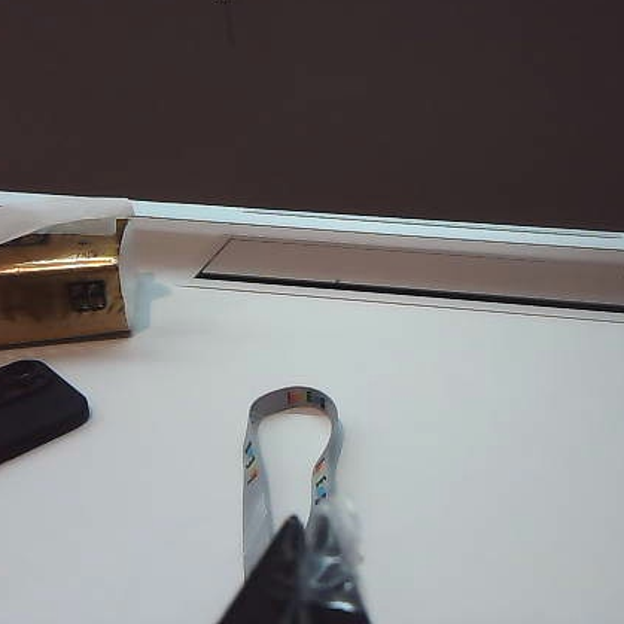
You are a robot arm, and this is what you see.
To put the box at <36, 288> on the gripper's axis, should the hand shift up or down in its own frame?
Down.
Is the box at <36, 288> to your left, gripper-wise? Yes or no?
Yes.
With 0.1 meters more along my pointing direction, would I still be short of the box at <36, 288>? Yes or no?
Yes.
